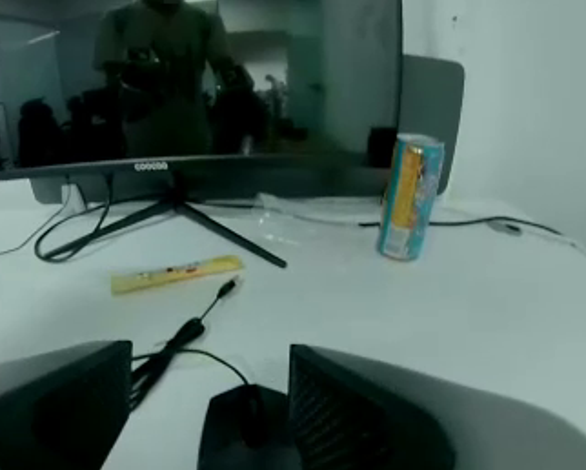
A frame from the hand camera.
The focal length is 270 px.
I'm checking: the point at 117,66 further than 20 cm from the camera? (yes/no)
Yes
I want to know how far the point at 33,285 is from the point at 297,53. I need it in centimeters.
41.4 cm
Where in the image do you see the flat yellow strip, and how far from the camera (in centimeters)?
170,275, 28.1 cm
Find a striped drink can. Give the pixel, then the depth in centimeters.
410,195, 30.5 cm
